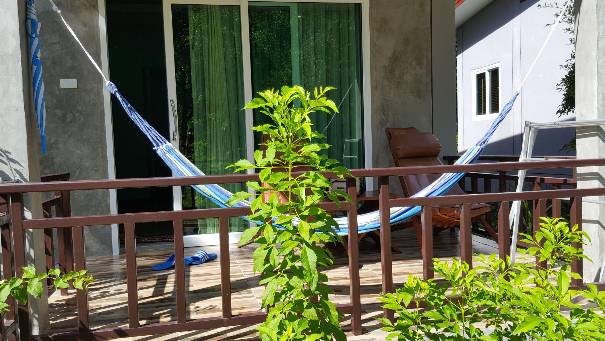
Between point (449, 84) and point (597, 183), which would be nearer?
point (597, 183)

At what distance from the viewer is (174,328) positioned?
236 cm

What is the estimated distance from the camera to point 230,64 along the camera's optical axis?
16.6 feet

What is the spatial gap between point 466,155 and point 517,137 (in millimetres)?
6100

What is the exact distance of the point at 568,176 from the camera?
7367mm

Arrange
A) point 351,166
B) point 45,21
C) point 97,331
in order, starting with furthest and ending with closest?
point 351,166, point 45,21, point 97,331

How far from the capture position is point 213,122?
16.6 ft

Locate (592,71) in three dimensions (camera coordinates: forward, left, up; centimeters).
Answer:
(311, -168, 57)

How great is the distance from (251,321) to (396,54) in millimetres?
3719

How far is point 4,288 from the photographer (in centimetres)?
202

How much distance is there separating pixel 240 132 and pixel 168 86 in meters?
0.79

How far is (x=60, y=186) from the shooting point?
89.0 inches

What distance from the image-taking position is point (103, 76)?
3583 millimetres

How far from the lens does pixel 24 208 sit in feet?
8.50

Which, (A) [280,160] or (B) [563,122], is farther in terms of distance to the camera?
(B) [563,122]

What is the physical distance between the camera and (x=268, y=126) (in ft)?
5.66

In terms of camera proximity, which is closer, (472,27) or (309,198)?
(309,198)

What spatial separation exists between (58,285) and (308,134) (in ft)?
4.03

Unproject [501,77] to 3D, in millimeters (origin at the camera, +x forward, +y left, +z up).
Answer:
(9436, -3500, 1638)

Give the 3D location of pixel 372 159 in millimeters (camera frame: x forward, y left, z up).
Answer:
(5371, -703, 111)

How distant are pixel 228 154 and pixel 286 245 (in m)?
3.58

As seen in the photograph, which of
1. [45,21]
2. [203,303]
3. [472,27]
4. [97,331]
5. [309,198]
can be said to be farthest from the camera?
[472,27]

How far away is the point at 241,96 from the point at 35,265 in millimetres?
2851
